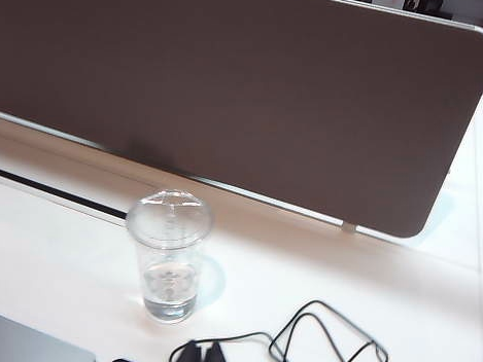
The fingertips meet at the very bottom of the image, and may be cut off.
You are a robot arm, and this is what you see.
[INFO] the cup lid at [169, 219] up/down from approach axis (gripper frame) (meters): 0.223 down
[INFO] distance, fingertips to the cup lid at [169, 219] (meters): 0.423
